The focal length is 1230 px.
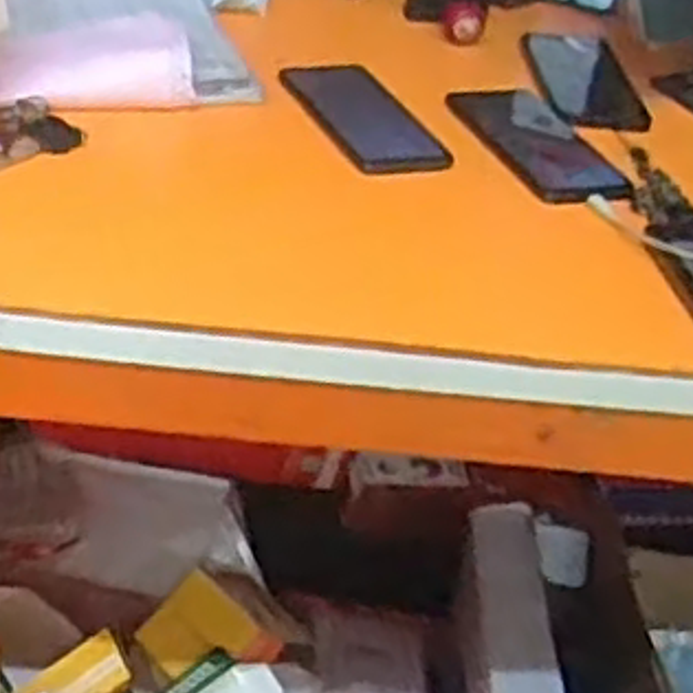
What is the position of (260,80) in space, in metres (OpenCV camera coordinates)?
(-0.068, -0.209, 0.962)

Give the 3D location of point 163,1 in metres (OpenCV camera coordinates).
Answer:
(-0.154, -0.290, 1.019)

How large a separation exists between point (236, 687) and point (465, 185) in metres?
0.55

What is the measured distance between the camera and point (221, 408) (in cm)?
74.8

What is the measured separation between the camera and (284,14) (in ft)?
3.59

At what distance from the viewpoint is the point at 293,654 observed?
117.9 centimetres

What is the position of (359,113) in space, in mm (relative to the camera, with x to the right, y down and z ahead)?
(9, -179, 949)

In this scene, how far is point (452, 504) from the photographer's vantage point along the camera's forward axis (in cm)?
157.0

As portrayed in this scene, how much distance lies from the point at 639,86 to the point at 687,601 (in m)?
0.62

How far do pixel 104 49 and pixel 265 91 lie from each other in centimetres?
12.5

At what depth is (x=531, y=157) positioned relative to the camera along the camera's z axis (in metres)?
0.97

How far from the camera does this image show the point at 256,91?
93.0 centimetres

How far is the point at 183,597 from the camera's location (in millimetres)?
1177

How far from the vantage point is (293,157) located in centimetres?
88.2

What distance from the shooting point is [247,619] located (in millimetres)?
1167
